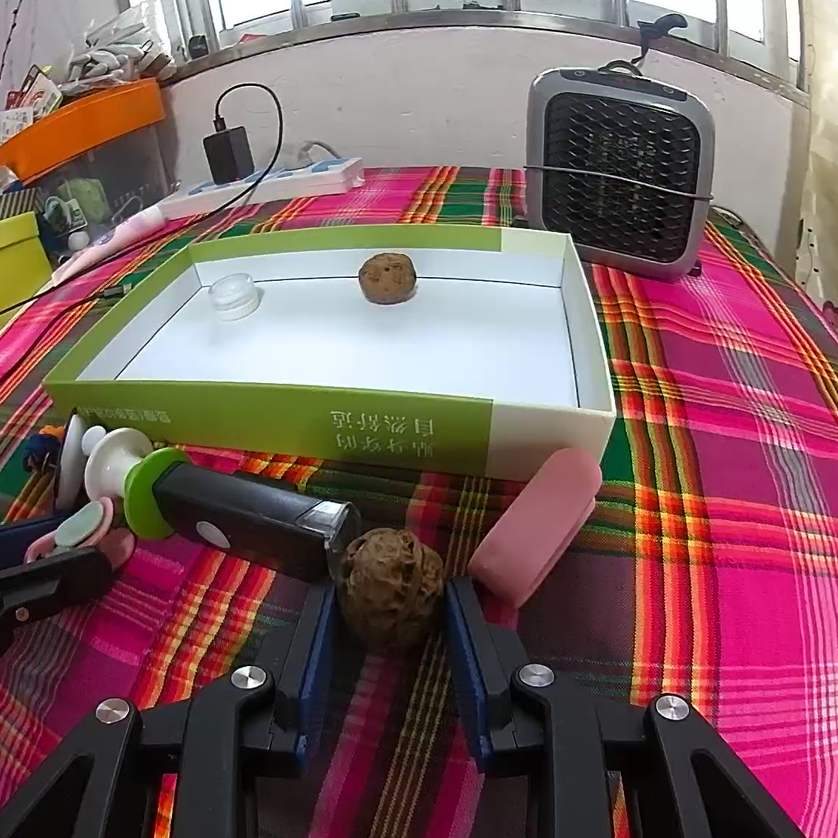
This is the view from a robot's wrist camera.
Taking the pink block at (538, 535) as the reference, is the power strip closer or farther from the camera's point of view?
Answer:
farther
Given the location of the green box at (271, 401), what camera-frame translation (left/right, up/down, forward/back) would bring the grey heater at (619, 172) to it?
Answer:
left 172 millimeters, down 149 millimeters, back 45 millimeters
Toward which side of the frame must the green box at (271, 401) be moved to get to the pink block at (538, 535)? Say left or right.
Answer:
right
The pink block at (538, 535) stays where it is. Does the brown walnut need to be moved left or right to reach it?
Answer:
right
